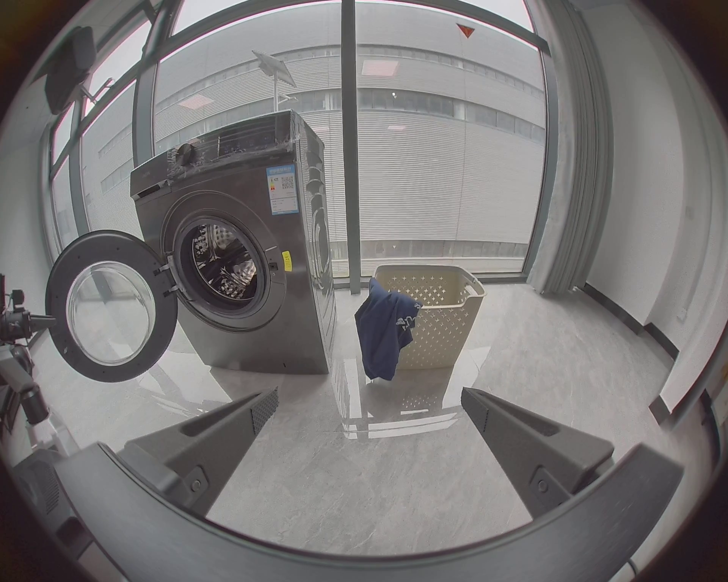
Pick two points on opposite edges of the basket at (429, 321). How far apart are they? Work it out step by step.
Physical size ≈ 41.4 cm
Endpoints: (429, 265), (429, 368)
Size in the image = 368 - 265 = 103 px
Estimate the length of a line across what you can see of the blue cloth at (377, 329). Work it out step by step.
Physical size ≈ 18.8 cm
Endpoints: (355, 320), (408, 343)
Size in the image = sqrt((408 - 355)^2 + (343 - 320)^2) = 58 px
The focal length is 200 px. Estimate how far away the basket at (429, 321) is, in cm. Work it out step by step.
Depth = focal length * physical size / size in the image = 200 * 41.4 / 103 = 80.4 cm
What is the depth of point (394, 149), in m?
0.988
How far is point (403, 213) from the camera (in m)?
1.184
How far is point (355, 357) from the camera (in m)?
0.811
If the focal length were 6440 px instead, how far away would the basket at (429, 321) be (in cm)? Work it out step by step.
Depth = focal length * physical size / size in the image = 6440 * 41.4 / 103 = 2588.5 cm
